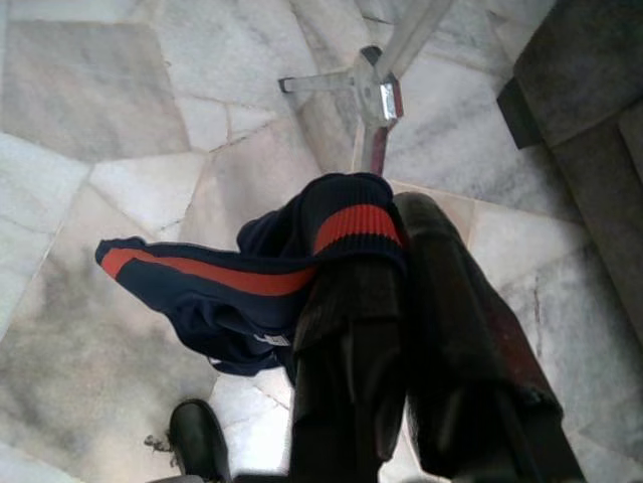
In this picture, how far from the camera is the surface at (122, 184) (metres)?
0.657 m.
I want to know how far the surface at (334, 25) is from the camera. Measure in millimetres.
795 mm.
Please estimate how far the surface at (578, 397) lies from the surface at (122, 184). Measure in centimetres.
89.4 cm.
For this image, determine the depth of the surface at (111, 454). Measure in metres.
0.582 m.
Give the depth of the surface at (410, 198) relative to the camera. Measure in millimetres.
83 mm.
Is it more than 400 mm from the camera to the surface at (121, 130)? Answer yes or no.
Yes.
